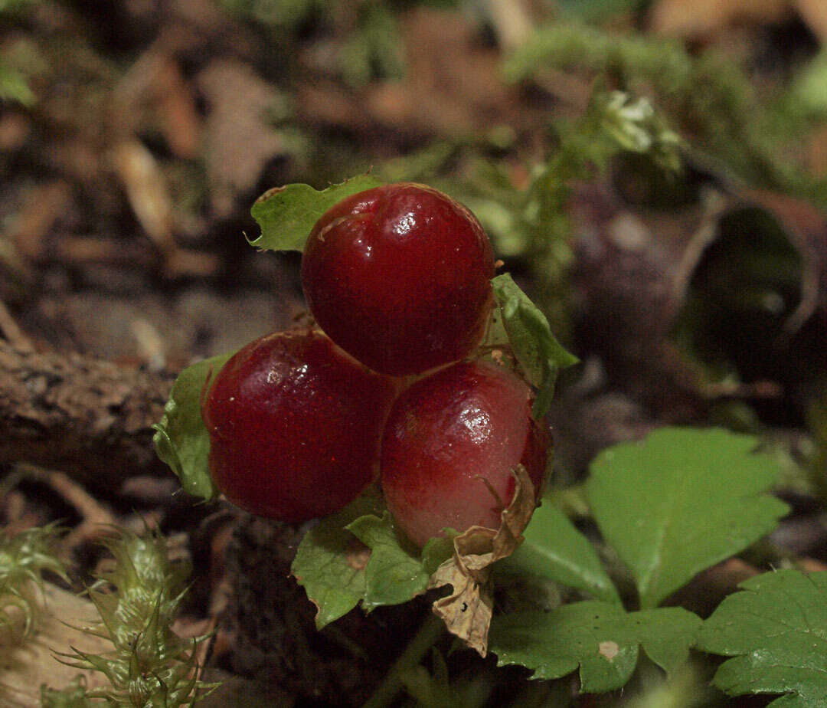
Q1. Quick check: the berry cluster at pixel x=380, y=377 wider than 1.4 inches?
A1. no

